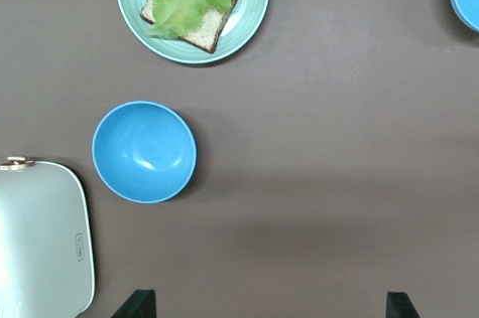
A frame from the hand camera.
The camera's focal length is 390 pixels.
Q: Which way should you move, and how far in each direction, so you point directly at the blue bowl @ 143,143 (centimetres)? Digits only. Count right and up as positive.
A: [-20.4, 4.3]
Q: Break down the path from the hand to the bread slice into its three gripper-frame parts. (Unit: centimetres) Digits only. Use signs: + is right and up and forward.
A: [-11.1, 18.6, 36.7]
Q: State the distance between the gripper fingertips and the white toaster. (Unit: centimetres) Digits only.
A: 41.3
